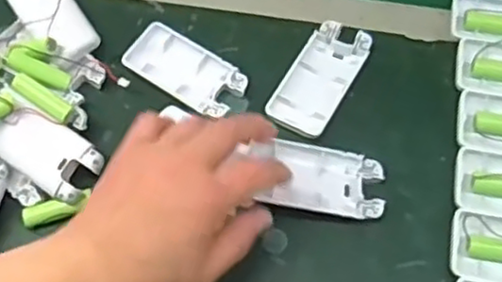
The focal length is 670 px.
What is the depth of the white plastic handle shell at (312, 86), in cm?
50.1
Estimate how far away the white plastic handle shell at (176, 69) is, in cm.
51.5
